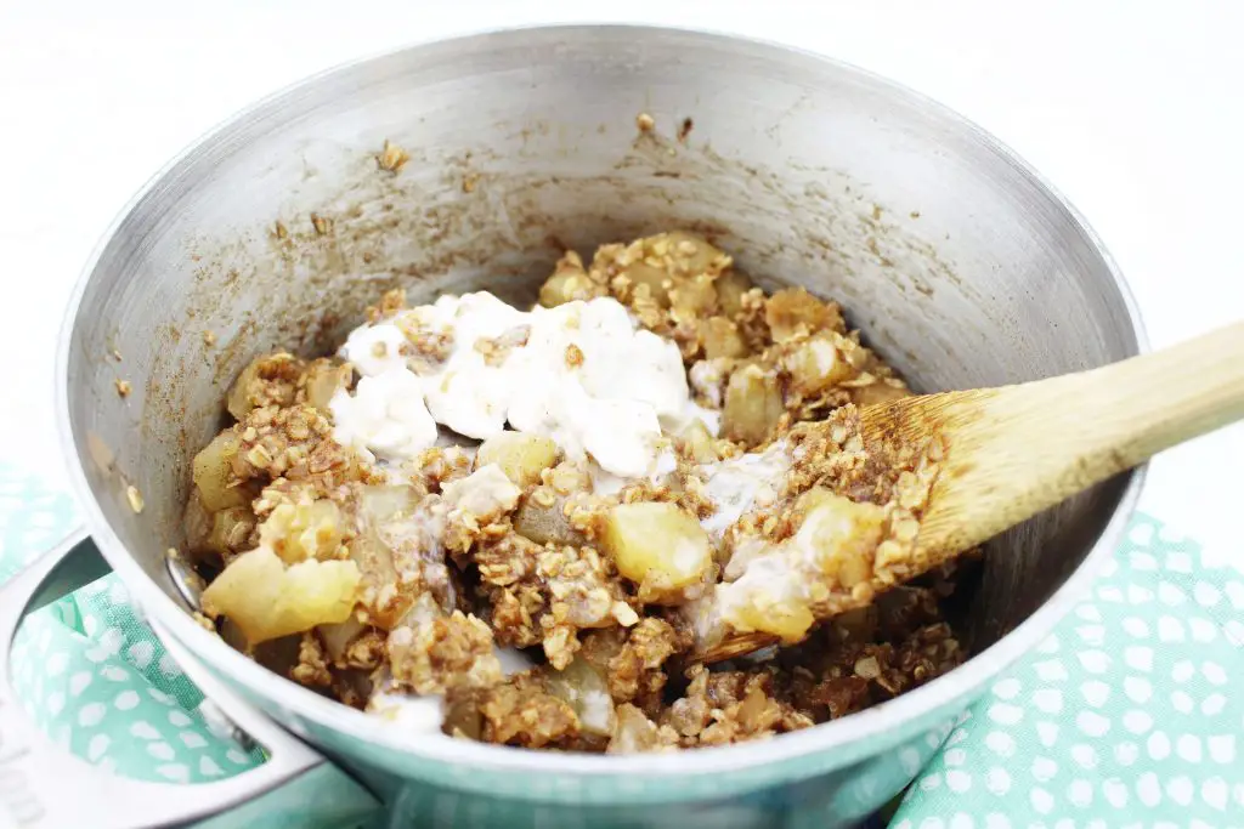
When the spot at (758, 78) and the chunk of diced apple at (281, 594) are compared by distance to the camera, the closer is the chunk of diced apple at (281, 594).
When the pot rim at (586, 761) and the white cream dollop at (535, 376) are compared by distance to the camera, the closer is the pot rim.
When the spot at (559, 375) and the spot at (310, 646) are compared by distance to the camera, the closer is the spot at (310, 646).
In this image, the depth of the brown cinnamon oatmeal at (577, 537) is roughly 31.9 centimeters.
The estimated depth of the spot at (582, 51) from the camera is 35.4 centimeters.
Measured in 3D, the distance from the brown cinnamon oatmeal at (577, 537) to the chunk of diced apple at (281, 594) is 6.0 centimeters.
